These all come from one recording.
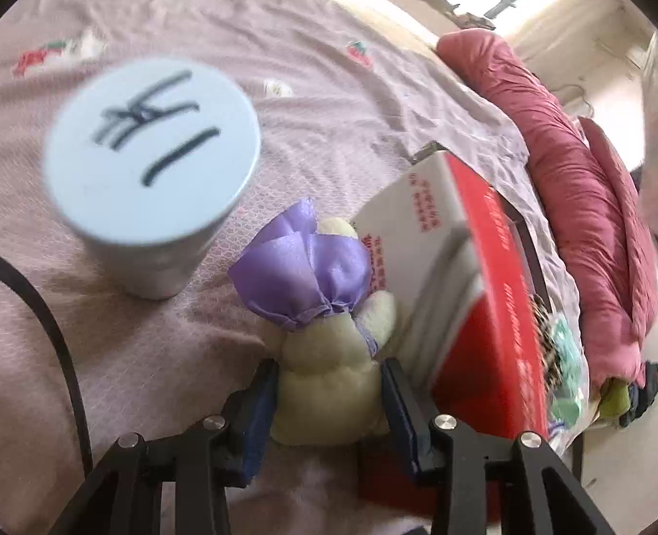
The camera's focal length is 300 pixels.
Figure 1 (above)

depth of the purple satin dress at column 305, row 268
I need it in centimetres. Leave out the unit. 9.7
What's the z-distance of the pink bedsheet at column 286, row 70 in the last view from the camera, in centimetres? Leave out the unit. 24.4
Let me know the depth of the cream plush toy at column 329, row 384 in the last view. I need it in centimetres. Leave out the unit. 9.6
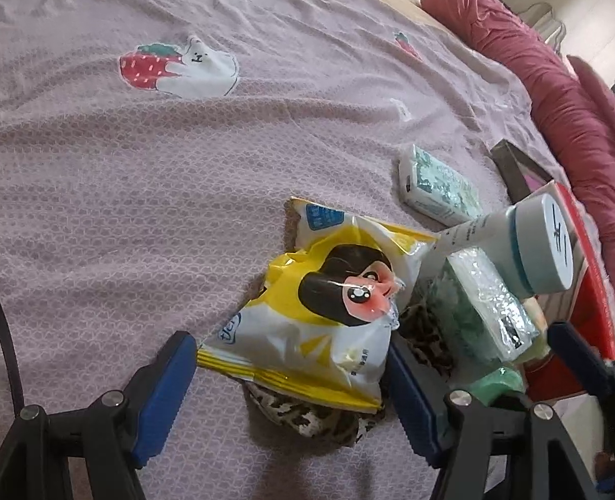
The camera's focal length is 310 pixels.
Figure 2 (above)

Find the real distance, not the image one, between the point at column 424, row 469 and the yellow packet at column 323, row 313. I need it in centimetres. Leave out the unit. 11.6
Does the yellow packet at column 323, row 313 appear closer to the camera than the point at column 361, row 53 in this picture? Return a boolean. True
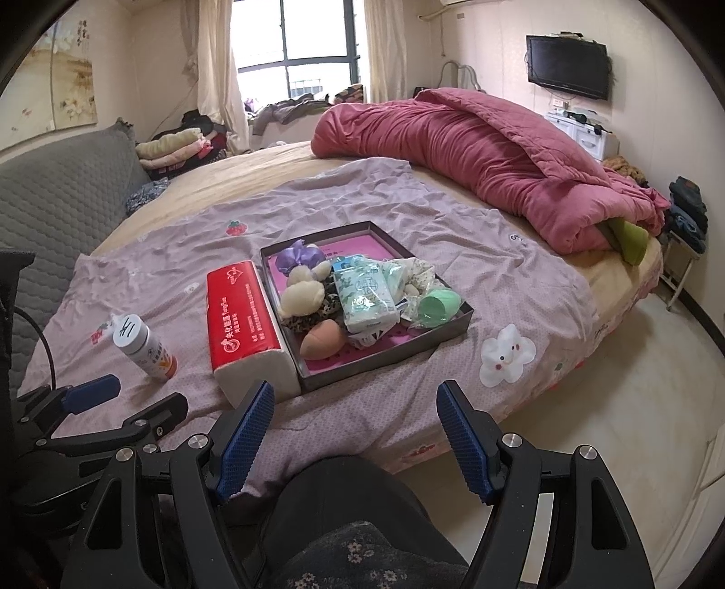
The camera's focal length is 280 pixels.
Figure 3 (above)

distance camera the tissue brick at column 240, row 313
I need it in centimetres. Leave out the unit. 27.9
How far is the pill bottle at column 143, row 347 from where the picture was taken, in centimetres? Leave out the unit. 26.8
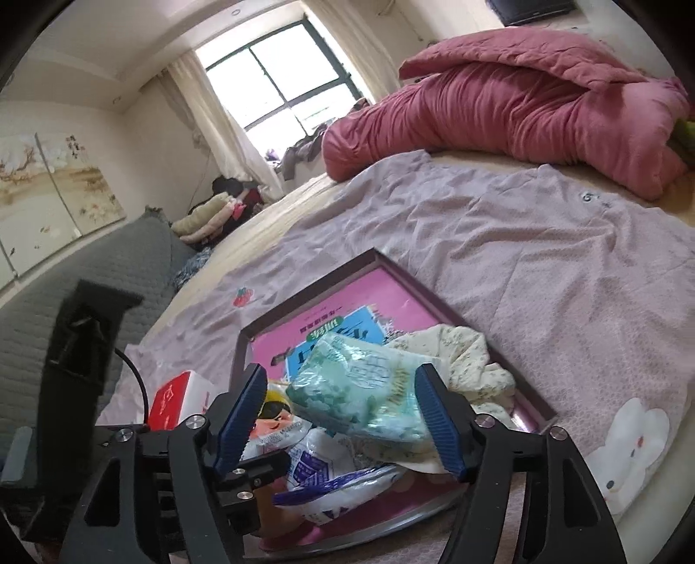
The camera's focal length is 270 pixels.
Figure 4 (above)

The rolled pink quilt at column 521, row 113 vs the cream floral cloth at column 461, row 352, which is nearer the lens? cream floral cloth
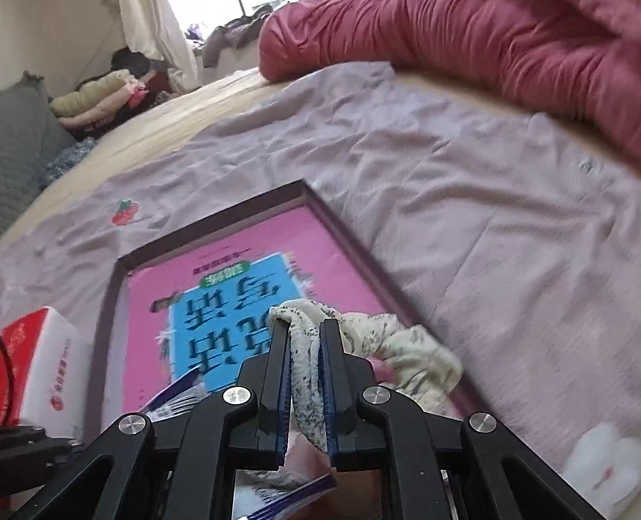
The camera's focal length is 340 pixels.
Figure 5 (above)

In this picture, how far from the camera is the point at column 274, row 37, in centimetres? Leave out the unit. 91.0
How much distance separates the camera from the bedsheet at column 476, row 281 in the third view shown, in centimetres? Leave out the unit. 41.1
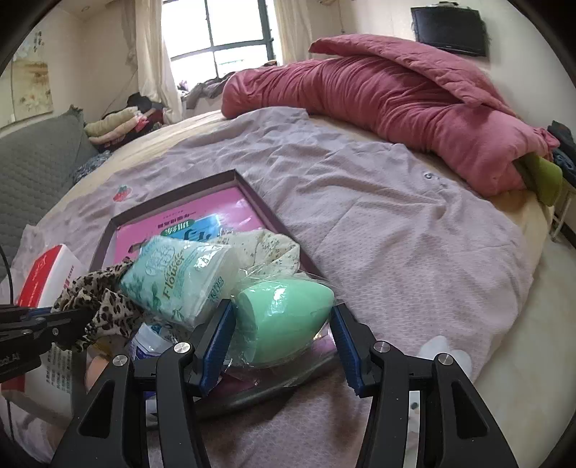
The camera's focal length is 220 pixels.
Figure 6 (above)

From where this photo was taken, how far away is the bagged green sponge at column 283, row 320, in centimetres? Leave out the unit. 9.5
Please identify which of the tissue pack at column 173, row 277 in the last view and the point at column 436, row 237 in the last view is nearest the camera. tissue pack at column 173, row 277 in the last view
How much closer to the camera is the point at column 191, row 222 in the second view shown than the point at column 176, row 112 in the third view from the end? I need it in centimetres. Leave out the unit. 190.8
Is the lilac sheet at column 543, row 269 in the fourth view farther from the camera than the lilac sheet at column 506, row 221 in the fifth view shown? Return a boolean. False
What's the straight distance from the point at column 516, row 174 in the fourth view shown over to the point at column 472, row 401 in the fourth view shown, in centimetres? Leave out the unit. 34.5
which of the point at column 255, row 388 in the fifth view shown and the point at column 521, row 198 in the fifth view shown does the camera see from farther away point at column 521, row 198 in the fifth view shown
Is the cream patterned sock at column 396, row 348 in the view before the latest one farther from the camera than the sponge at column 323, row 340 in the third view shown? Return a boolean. False
